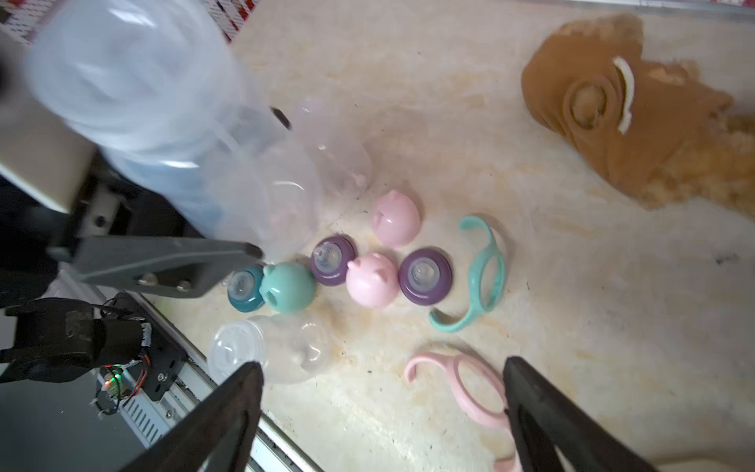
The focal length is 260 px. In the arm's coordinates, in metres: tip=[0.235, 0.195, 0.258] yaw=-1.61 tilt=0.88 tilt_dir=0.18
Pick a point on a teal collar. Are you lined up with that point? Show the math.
Teal collar: pixel (243, 288)
Spot straight below the gripper: (431, 361)
Offset right in the image ≈ -0.267 m
Offset up in the image ≈ 0.085 m
Image right, in the arm's axes = (cos(yaw), sin(yaw)) = (cos(-1.61), sin(-1.61)) = (-0.039, -0.999)
Image up, in the arm's axes = (-sin(yaw), cos(yaw)) = (0.999, -0.039)
Move = offset right × image right + offset up × image up = -0.267 × (-0.039, -0.999) + 0.085 × (0.999, -0.039) = (0.095, 0.263) m
Goal = tip + move = (0.235, 0.195) + (0.095, 0.263) = (0.330, 0.458) m
Distance to move = √(0.095² + 0.263²) = 0.280 m
Lined up (within 0.02 m)? 0.280 ≥ 0.02, so no
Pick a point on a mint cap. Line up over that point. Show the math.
Mint cap: pixel (287, 288)
Spot straight below the gripper: (431, 361)
Offset right in the image ≈ -0.181 m
Offset up in the image ≈ 0.078 m
Image right, in the arm's axes = (cos(yaw), sin(yaw)) = (cos(-1.61), sin(-1.61)) = (-0.039, -0.999)
Image up, in the arm's axes = (-sin(yaw), cos(yaw)) = (0.999, -0.039)
Move = offset right × image right + offset up × image up = -0.181 × (-0.039, -0.999) + 0.078 × (0.999, -0.039) = (0.085, 0.178) m
Goal = tip + move = (0.235, 0.195) + (0.085, 0.178) = (0.320, 0.373) m
Distance to move = √(0.085² + 0.178²) = 0.197 m
Lined up before the move (within 0.02 m)? 0.197 ≥ 0.02, so no
